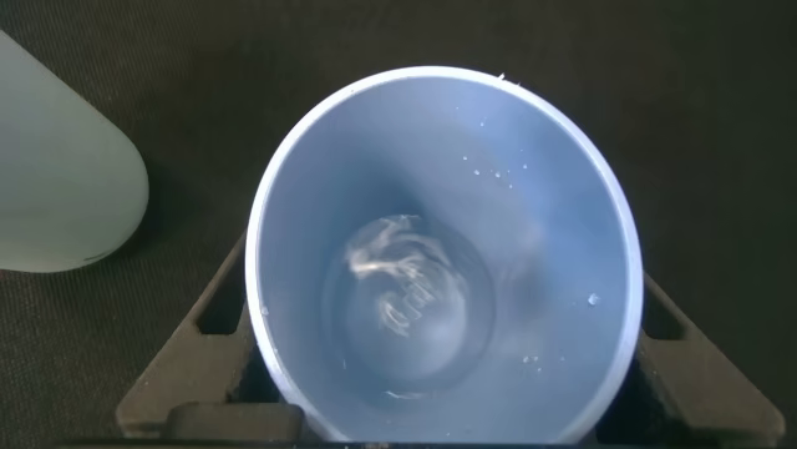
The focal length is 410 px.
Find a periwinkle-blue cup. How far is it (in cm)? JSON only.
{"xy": [547, 187], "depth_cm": 9.6}
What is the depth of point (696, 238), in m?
0.20
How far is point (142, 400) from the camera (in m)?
0.07
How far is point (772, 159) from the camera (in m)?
0.22
